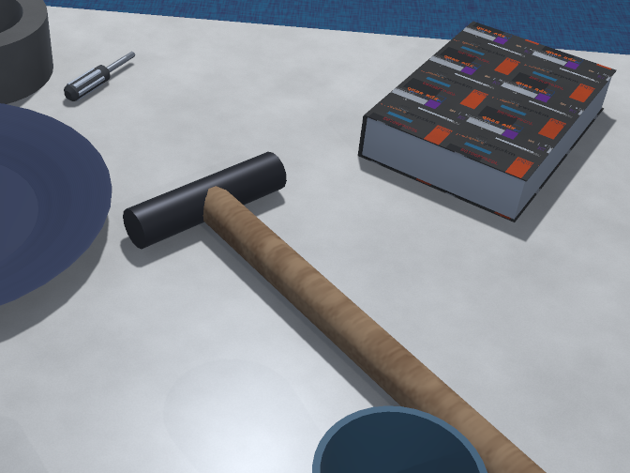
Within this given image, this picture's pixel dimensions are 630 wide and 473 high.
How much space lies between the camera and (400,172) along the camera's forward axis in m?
0.67

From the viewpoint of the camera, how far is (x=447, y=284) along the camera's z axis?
0.58 meters

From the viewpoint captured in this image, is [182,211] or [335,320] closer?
[335,320]

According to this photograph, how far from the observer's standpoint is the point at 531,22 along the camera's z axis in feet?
8.59

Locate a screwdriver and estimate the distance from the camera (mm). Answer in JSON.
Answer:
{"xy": [93, 79], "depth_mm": 709}

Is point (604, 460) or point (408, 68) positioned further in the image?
point (408, 68)

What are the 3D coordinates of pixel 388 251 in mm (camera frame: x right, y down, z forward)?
(47, 9, 604)

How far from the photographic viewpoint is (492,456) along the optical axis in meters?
0.46

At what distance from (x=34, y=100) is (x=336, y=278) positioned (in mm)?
285

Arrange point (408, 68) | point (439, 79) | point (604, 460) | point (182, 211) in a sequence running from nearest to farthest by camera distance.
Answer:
point (604, 460) → point (182, 211) → point (439, 79) → point (408, 68)

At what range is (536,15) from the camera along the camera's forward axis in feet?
8.71

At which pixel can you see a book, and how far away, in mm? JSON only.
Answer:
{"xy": [487, 118], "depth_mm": 666}

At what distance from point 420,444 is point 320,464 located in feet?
0.17

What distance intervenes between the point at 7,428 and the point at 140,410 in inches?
2.64

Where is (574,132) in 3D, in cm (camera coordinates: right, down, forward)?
(19.0, -7.6, 69.7)

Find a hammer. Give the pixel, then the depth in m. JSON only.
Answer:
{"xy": [315, 296], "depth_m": 0.533}

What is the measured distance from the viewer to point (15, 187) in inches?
24.22

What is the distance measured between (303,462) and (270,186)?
0.21 meters

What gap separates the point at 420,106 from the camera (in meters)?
0.67

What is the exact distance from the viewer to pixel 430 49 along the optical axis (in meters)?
0.81
